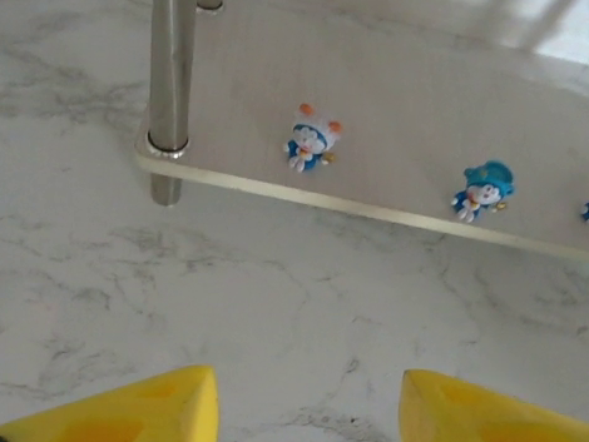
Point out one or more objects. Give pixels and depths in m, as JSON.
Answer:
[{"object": "silver shelf leg", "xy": [171, 55], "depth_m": 0.274}]

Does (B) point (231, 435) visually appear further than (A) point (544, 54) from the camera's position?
No

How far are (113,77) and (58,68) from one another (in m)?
0.05

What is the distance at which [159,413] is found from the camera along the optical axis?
0.07 meters

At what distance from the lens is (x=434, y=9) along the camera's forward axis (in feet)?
1.95

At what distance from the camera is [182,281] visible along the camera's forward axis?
360 mm

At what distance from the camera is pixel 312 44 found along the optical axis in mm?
439

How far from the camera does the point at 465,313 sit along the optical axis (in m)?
0.40

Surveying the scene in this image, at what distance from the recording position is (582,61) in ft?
2.19

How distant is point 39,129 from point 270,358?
260 mm

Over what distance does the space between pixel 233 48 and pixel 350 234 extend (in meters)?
0.18

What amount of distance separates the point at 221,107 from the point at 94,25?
19.9cm

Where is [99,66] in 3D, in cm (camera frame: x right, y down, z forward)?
(-17.6, -13.9, 45.0)

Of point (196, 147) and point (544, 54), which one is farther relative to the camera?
point (544, 54)

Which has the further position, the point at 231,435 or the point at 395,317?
the point at 395,317

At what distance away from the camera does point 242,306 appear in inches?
14.20

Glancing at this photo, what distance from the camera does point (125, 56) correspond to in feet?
1.52

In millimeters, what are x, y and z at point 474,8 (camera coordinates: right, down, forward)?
(218, -257, 595)
